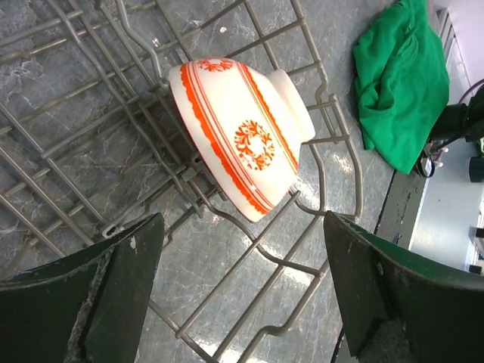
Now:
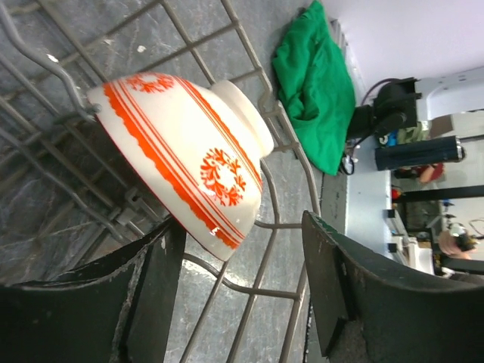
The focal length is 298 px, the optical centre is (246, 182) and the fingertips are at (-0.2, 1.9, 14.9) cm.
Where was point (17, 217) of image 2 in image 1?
[113, 148]
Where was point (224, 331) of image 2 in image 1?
[259, 287]
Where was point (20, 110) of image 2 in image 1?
[129, 79]
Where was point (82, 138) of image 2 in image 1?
[167, 106]
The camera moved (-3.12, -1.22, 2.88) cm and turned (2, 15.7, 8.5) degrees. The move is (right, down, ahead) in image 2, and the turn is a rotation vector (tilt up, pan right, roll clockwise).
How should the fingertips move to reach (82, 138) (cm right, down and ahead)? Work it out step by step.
Match in image 1: (167, 106)
Lens distortion: small, but there's too little parallax to triangulate reliably
Estimated depth ≈ 17.9 cm
Right of the camera ≈ -10.0 cm
Down from the camera ≈ -2.7 cm
From the fingertips = (right, down, depth) - fingertips = (-10.0, -2.7, 17.9) - (-0.2, 1.9, 14.9) = (-9.8, -4.6, 3.0) cm
Between the fingers? no
